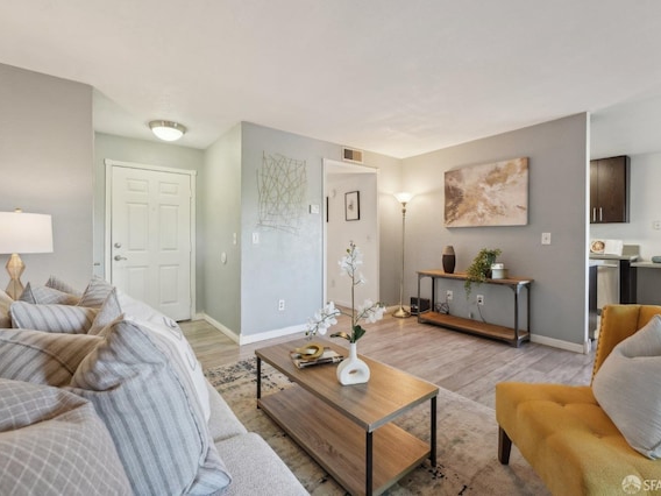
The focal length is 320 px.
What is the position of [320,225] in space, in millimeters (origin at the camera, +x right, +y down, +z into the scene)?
(-123, -283, 3950)

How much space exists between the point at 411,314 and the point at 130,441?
4237mm

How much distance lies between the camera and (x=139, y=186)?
12.7 ft

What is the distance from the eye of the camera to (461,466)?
156cm

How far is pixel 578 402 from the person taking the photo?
1358 millimetres

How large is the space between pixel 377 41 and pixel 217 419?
86.3 inches

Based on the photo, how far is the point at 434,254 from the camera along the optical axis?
14.5 feet

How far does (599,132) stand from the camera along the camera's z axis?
371 cm

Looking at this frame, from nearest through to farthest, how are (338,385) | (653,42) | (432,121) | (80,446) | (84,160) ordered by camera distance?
(80,446) < (338,385) < (653,42) < (84,160) < (432,121)

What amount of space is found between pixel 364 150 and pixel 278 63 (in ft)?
7.57

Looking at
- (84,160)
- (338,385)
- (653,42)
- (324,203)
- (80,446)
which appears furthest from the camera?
(324,203)

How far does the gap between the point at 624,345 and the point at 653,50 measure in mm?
2061

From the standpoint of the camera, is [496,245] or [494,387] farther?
[496,245]

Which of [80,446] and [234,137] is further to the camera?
[234,137]

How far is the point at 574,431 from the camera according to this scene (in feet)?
3.75

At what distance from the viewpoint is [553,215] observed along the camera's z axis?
130 inches

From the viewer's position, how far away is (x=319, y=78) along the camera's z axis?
97.1 inches

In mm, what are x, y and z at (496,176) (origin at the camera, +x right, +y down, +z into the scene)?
(1909, -827, 3696)

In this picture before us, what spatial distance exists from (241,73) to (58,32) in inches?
42.6

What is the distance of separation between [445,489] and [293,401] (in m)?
0.96

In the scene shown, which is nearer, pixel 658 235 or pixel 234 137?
pixel 234 137

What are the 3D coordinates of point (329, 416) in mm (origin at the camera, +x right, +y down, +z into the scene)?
(-4, 964, 1836)

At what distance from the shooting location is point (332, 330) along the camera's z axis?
3.88 m
